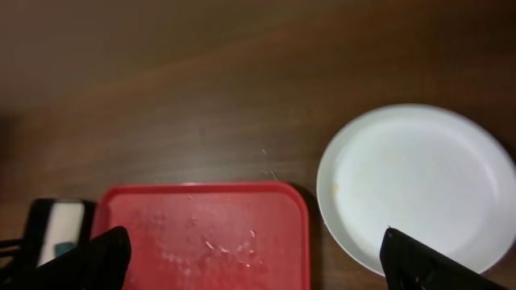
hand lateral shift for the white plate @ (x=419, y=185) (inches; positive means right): 7
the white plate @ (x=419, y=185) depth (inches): 11
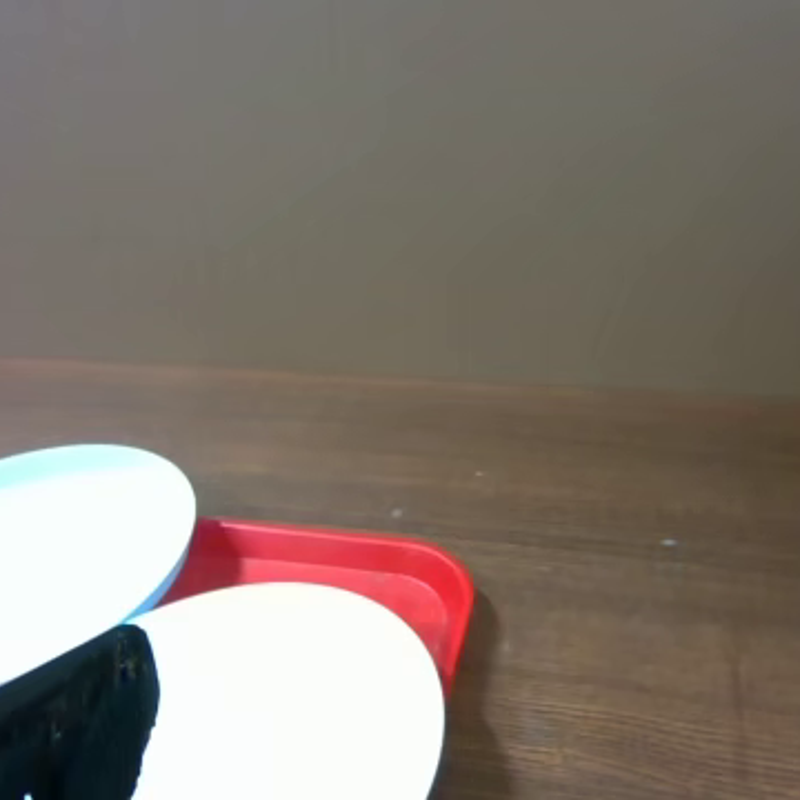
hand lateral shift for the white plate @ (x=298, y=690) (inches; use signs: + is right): -4
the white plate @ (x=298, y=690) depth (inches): 12
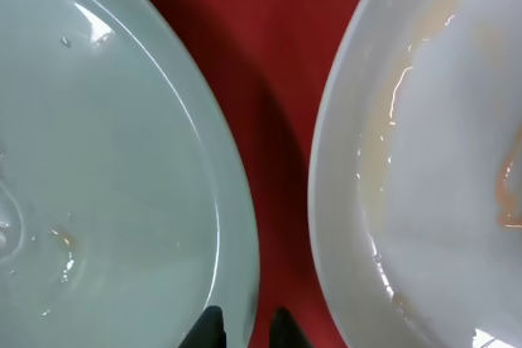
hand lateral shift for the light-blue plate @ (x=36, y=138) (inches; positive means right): -2
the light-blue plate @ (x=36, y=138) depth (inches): 4
